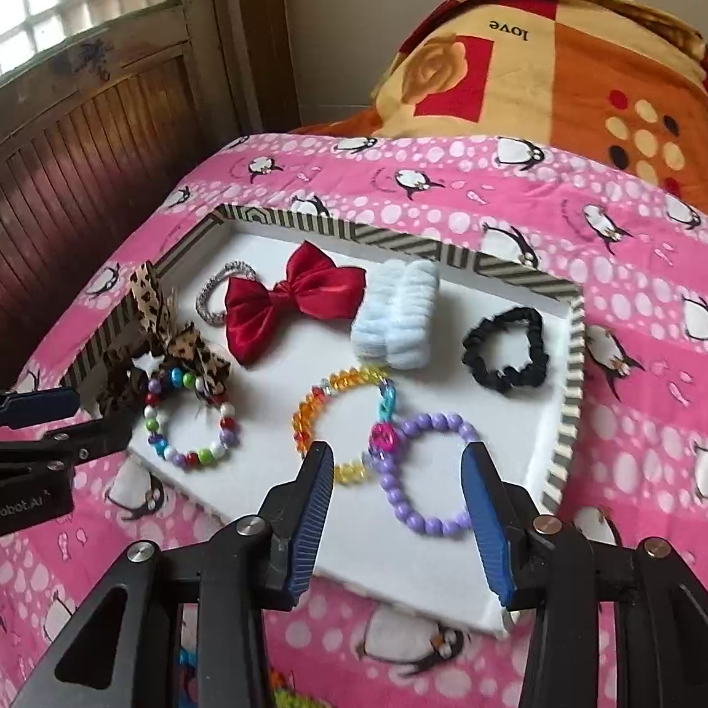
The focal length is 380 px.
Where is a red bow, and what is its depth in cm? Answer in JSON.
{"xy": [324, 291], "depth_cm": 26.0}
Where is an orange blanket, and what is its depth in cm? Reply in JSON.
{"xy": [594, 74], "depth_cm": 33.6}
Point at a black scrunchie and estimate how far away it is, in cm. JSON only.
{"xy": [532, 374], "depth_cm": 22.7}
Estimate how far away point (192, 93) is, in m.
0.46
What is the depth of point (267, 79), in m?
0.57
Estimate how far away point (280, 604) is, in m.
0.06
